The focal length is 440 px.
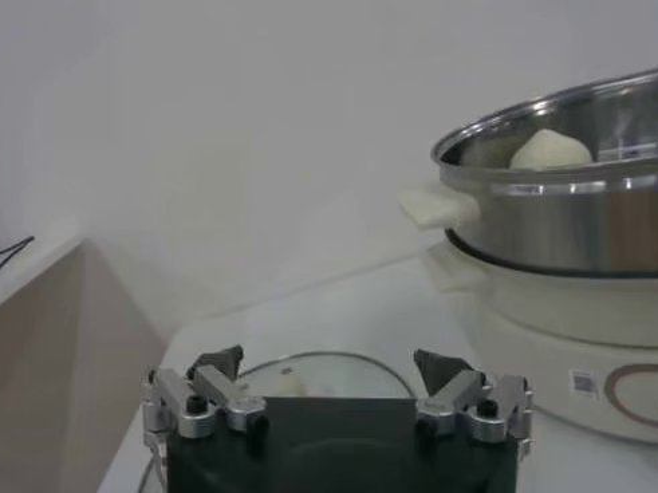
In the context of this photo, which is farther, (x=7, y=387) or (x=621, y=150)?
(x=7, y=387)

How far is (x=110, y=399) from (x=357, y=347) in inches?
20.89

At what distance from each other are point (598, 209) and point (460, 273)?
12.3 centimetres

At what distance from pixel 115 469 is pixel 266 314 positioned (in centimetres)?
29.1

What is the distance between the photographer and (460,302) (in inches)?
22.37

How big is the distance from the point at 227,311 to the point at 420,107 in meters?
0.443

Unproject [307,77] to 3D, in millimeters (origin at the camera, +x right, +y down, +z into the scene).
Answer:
(-31, -238, 620)

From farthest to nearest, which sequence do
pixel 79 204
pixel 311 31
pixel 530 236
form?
pixel 79 204
pixel 311 31
pixel 530 236

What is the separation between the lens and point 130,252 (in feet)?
2.293

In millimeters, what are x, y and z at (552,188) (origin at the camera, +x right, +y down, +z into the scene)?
(135, -35, 271)

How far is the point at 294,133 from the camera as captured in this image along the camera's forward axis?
2.120ft

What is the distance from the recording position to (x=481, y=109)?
0.642 metres

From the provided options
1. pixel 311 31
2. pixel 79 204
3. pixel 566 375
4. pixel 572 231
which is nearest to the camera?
pixel 572 231

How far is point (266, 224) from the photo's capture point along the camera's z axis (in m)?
0.693

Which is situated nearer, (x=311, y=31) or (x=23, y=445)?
(x=311, y=31)

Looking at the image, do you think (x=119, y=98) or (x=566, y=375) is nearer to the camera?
(x=566, y=375)

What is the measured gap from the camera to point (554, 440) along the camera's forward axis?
1.163 feet

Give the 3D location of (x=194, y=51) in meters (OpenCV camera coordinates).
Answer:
(-0.186, -0.270, 0.602)

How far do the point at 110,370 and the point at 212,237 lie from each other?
324 mm

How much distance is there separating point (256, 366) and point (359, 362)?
136 millimetres

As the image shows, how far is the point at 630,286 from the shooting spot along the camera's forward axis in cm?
27.1

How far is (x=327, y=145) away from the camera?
655 millimetres

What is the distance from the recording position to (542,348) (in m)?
0.341
